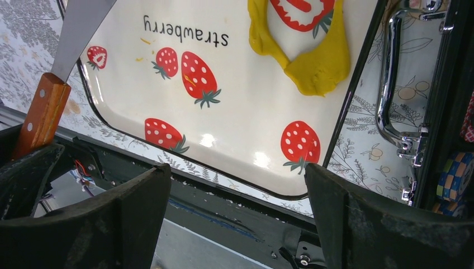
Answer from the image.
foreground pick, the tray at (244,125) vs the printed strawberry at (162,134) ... tray
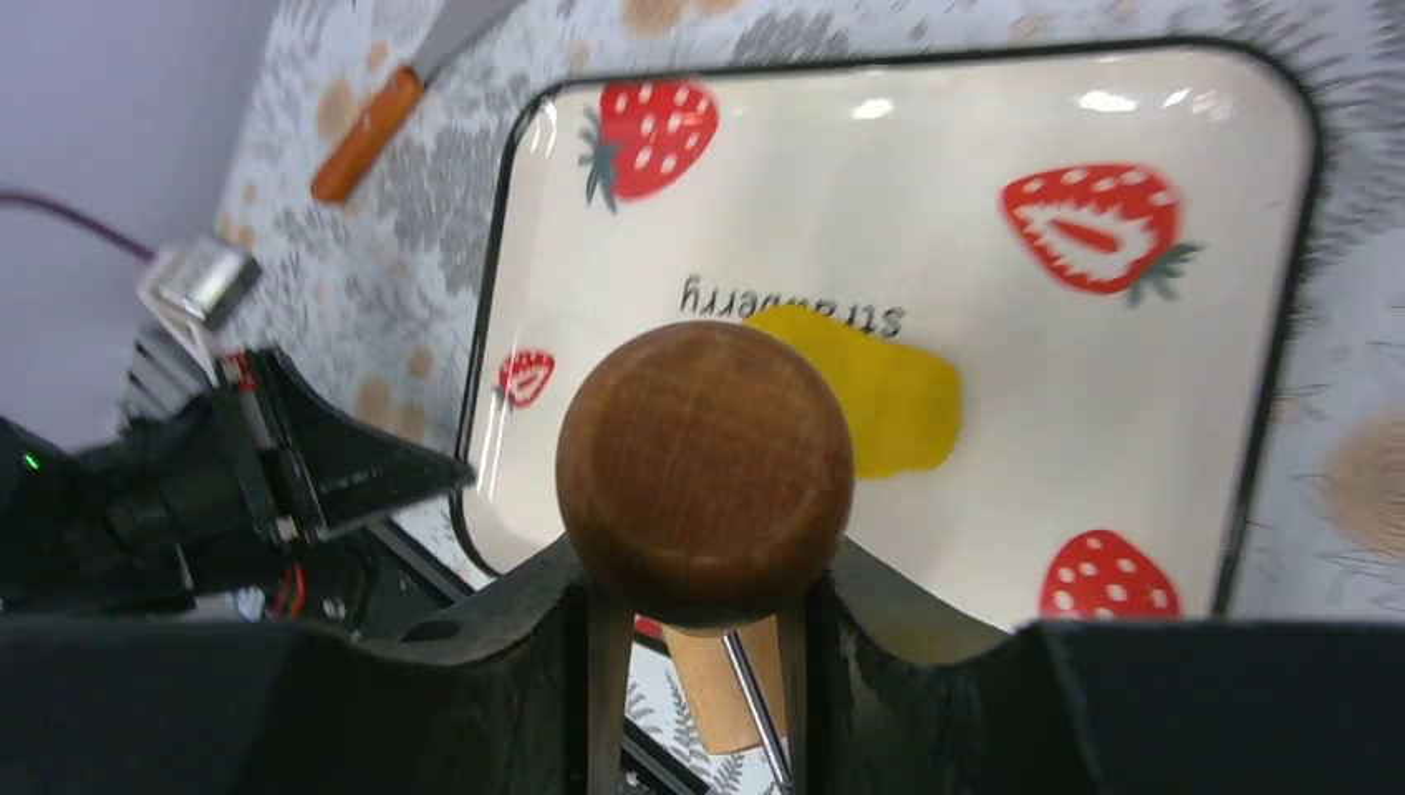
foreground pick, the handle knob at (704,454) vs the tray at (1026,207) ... handle knob
